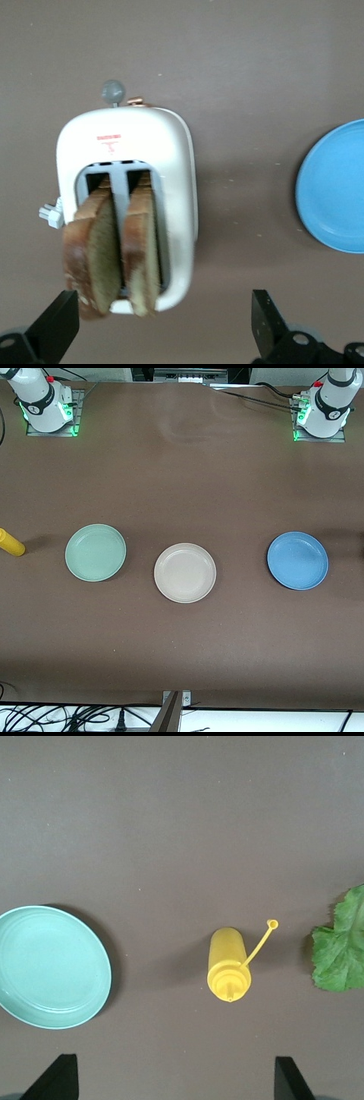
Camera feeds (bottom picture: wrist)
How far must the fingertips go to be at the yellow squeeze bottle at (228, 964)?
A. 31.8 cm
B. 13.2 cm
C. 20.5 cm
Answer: C.
